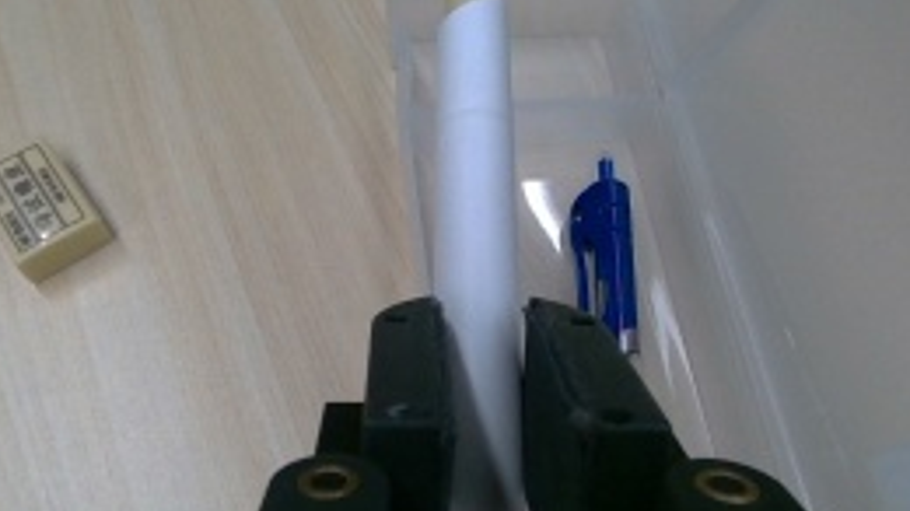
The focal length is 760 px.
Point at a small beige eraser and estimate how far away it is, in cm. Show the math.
Pixel: (54, 225)
Opposite edges: (16, 156), (71, 262)
Size in pixels = sqrt((71 - 16)^2 + (262 - 156)^2) = 119 px
Real size: about 3.1 cm
Distance = focal length * real size / size in pixels = 760 * 3.1 / 119 = 19.8 cm
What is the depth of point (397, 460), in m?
0.07
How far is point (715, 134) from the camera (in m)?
0.19
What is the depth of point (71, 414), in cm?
18.2
